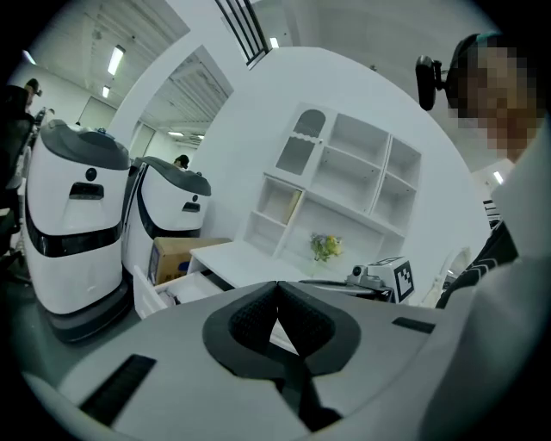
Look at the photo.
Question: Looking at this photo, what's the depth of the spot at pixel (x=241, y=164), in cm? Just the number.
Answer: 117

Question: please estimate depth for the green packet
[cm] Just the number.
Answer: Can't see any green packet

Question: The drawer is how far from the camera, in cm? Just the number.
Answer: 43

